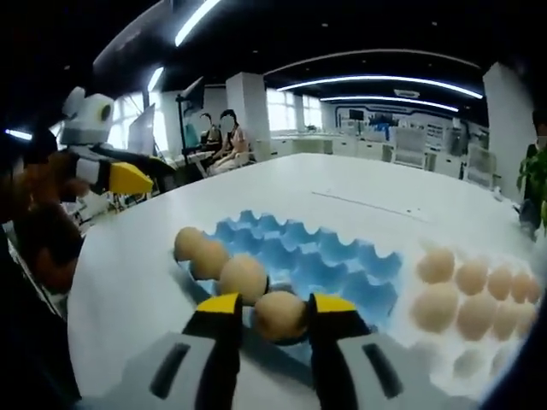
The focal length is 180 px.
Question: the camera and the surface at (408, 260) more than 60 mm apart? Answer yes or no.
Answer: yes

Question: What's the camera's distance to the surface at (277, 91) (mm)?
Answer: 5019 mm

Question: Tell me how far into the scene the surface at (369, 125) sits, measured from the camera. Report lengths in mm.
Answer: 4751 mm

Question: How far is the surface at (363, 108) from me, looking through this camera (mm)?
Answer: 5463 mm

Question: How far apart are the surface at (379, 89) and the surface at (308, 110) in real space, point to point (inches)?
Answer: 113.2 in

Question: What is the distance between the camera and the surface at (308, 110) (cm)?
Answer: 582.7 cm

